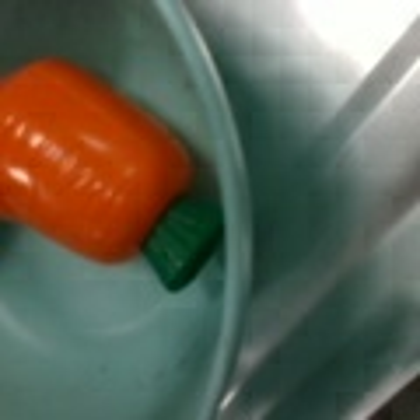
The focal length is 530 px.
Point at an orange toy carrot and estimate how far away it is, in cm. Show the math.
Location: (89, 159)
Edge pixels: (66, 242), (137, 109)
Span in pixels = sqrt((137 - 66)^2 + (242 - 109)^2) = 151 px
Real span: about 3.1 cm
Distance from the camera = focal length * real span / span in pixels = 530 * 3.1 / 151 = 10.9 cm
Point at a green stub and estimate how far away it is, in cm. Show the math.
Location: (183, 243)
Edge pixels: (159, 271), (213, 203)
Span in pixels = sqrt((213 - 159)^2 + (271 - 203)^2) = 87 px
Real span: about 1.8 cm
Distance from the camera = focal length * real span / span in pixels = 530 * 1.8 / 87 = 11.0 cm
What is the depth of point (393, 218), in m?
0.108
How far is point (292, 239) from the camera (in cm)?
11.9
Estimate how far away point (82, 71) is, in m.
0.113
